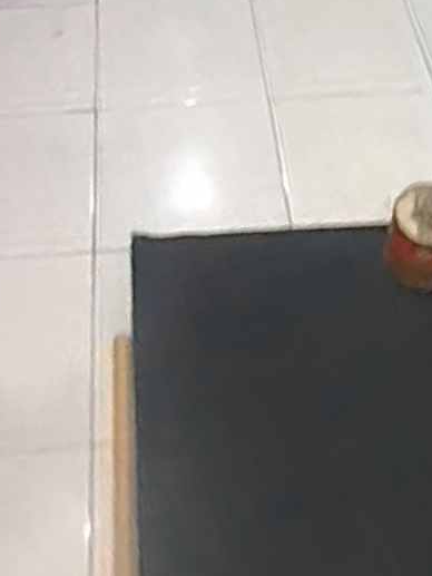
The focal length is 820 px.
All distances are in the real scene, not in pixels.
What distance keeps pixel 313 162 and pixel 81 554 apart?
95.7 cm

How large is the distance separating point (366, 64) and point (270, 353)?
77.3cm

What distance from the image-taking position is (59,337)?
5.138 ft

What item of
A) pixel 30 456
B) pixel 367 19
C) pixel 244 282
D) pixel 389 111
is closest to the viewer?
pixel 30 456

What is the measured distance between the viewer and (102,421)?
1502mm

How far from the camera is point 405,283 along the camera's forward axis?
160.0 cm

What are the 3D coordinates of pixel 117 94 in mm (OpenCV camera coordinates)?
(-239, -469, 1958)

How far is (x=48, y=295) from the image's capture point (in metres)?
1.634

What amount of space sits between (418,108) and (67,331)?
0.956 meters

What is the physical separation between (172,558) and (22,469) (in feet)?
1.702

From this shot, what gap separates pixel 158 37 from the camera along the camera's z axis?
2061 millimetres

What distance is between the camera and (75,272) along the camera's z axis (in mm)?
1673

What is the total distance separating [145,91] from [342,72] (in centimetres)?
48.9

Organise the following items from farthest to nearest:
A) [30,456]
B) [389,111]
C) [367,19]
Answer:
[367,19], [389,111], [30,456]

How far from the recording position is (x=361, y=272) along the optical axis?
1582 mm

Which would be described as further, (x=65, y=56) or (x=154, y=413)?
(x=65, y=56)

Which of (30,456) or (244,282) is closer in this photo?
(30,456)

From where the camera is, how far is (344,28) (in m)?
2.087

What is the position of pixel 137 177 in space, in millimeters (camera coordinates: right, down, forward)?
(-178, -249, 1847)

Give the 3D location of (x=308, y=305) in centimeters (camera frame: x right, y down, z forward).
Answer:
(18.5, 3.4, 166.3)

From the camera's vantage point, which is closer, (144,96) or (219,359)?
(219,359)

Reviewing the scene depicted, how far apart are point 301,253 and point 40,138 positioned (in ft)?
2.277

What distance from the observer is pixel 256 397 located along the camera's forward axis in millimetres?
1762
